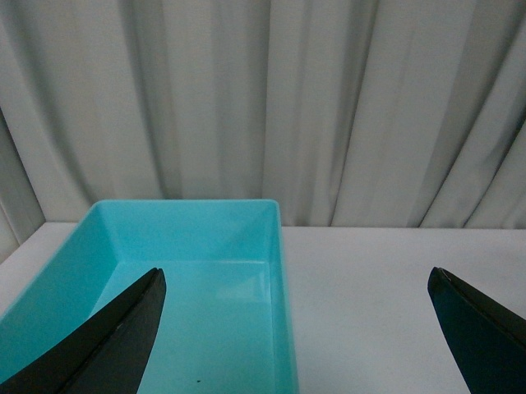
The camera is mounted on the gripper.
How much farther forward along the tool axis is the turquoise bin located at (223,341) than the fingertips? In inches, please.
6.4 inches

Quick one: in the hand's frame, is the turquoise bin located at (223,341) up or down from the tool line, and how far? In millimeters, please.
down by 250 millimeters

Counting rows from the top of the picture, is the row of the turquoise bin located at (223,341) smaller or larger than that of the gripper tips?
larger

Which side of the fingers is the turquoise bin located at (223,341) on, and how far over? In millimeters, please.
left by 52 millimeters

